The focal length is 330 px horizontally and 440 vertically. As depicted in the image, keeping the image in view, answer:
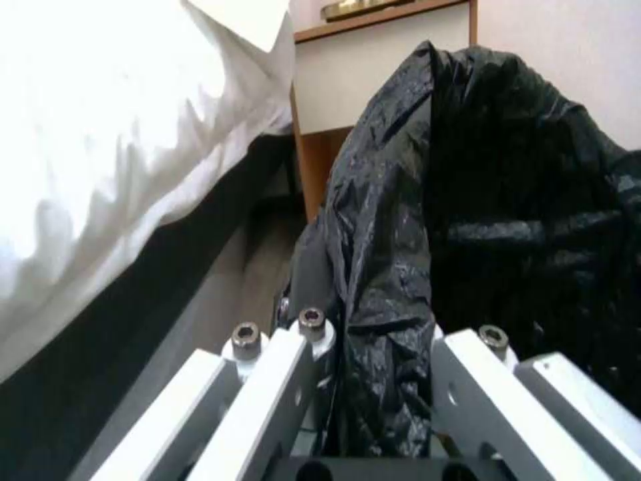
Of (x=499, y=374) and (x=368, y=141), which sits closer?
(x=499, y=374)

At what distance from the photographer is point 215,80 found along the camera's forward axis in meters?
0.442

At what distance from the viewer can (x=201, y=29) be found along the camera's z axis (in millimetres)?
433

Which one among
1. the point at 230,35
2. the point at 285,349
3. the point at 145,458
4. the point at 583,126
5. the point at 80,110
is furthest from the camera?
the point at 230,35

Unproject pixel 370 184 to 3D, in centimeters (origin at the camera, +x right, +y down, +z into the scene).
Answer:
(1.8, -1.6, 11.9)

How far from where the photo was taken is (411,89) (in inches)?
5.49

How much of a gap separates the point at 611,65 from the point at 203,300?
1085 mm

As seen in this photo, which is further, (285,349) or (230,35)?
(230,35)

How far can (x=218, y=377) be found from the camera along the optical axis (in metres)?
0.082

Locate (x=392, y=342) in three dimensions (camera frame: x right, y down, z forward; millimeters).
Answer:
(21, 22, 97)

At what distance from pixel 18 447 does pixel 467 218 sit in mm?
344

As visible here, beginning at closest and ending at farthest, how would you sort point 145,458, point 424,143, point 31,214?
point 145,458 → point 424,143 → point 31,214

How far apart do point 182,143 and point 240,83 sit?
16.6 centimetres

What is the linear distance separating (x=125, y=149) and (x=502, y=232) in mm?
310

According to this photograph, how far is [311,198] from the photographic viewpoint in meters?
0.813

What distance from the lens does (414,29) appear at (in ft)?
2.027

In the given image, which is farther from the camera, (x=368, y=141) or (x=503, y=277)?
(x=503, y=277)

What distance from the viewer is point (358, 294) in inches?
4.09

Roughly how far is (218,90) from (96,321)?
266 mm

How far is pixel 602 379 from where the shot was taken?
0.632 feet

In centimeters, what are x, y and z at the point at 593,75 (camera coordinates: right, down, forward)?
(72.5, -33.7, 85.3)

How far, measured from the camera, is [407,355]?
95 mm

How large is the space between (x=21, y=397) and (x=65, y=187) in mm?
125
